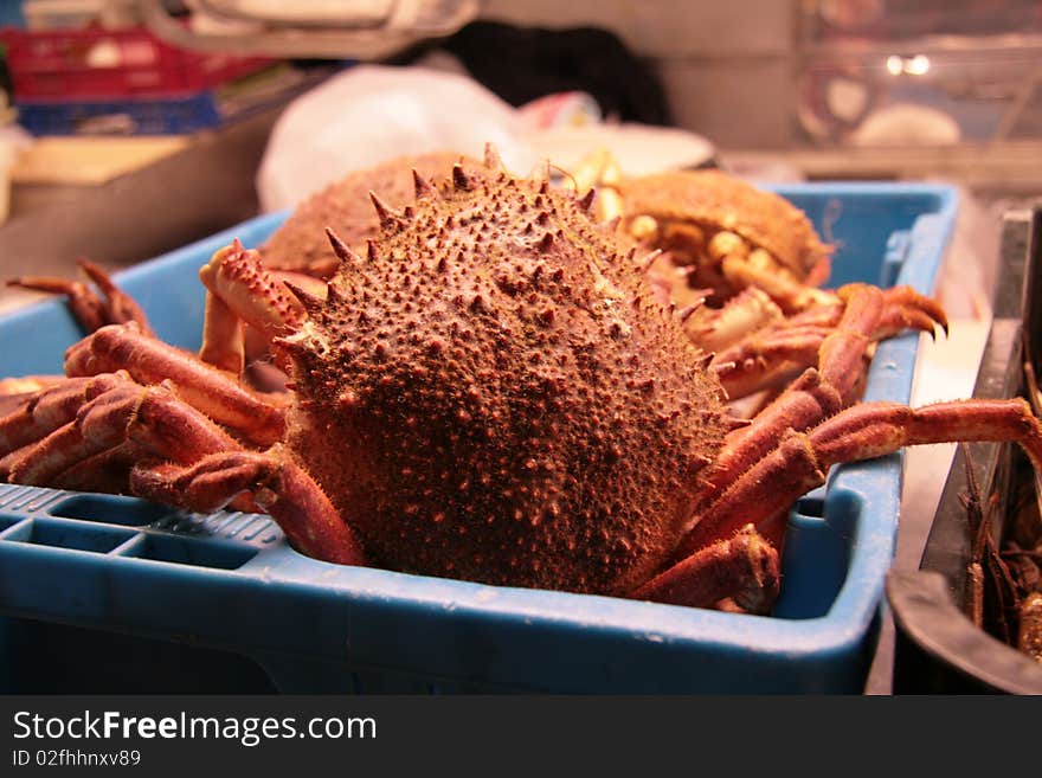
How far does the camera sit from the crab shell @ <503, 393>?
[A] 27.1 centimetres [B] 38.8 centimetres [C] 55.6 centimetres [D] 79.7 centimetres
C
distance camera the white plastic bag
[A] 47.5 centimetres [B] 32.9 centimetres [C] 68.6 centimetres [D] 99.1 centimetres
D
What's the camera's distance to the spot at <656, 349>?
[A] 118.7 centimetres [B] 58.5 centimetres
B
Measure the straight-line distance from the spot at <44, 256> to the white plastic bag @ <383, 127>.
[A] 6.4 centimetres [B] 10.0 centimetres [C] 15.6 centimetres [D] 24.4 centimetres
D
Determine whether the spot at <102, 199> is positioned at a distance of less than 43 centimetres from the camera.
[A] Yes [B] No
B
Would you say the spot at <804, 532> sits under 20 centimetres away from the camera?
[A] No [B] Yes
A
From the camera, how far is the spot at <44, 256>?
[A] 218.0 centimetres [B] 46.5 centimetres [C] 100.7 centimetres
C
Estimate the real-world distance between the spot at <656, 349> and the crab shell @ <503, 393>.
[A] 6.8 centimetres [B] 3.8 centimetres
A
